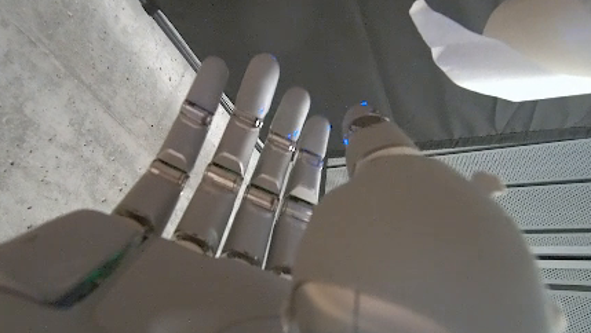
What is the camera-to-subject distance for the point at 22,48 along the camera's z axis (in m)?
0.468

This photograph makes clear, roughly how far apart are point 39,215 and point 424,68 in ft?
2.469

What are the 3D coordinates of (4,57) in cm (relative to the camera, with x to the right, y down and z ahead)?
(-45.4, -15.8, 44.2)

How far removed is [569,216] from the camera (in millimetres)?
1204

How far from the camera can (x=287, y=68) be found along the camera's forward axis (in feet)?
2.377

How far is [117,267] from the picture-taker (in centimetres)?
6.1

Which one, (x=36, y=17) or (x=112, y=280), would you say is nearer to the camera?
(x=112, y=280)

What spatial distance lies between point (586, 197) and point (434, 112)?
88.8cm

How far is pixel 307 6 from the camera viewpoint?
0.603 meters

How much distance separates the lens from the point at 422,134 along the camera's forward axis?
0.809 metres

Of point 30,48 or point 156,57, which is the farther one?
point 156,57

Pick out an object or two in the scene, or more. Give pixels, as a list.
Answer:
- sheet [464,61]

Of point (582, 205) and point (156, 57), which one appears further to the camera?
point (582, 205)

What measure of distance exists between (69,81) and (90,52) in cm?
7.9

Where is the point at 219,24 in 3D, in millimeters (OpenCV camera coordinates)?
(-166, -280, 662)

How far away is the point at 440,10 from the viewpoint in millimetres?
572

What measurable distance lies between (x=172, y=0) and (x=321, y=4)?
0.306 metres

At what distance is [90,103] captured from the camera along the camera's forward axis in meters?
0.565
